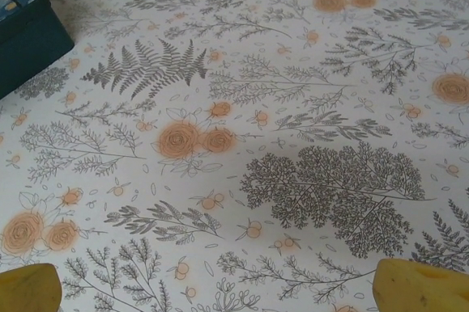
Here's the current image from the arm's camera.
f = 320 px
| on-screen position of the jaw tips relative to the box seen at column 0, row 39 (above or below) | below |
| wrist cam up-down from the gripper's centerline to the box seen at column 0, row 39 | up by 4 centimeters |
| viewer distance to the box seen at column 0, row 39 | 35 centimeters |
